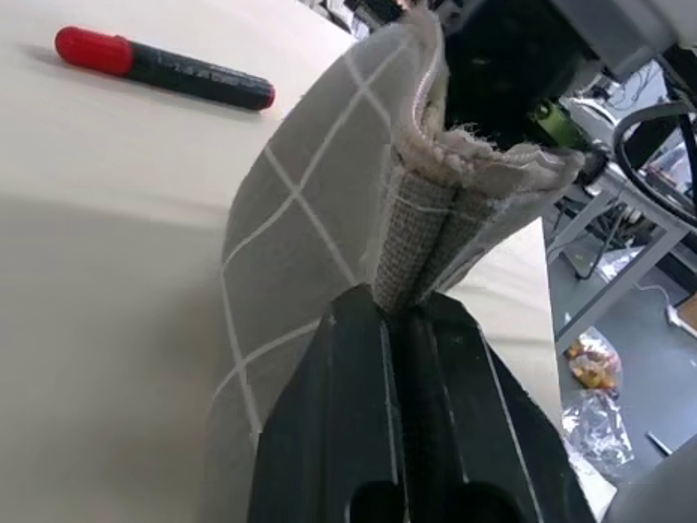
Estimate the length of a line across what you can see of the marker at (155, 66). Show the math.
Physical span ≈ 12.3 cm
Opposite edges: (56, 40), (274, 97)
Apparent span = √((274 − 56)² + (97 − 40)²) = 225 px
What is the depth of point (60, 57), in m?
0.28
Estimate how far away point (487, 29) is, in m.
0.15
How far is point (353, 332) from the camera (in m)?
0.07
